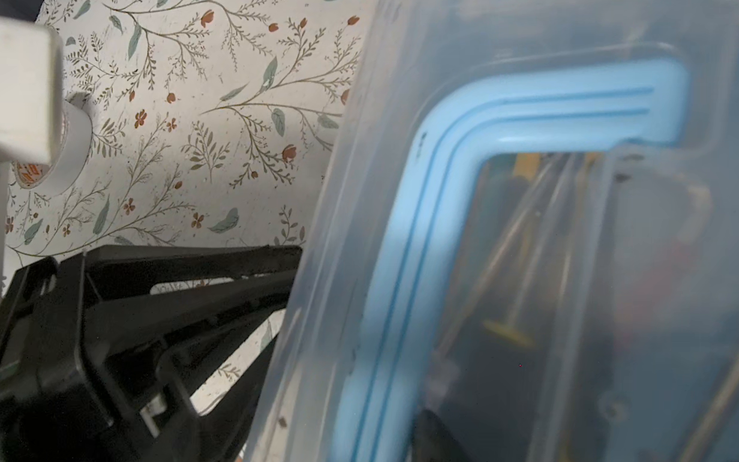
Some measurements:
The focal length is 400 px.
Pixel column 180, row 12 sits 34.8 centimetres from the camera.
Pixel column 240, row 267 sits 14.8 centimetres from the camera.
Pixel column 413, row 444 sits 9.9 centimetres from the camera.
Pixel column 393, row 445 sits 9.8 centimetres from the camera.
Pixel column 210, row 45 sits 32.4 centimetres from the camera.
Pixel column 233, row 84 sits 30.5 centimetres from the camera.
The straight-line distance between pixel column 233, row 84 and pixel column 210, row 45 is 5.3 centimetres.
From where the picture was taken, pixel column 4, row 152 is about 8.1 centimetres away.
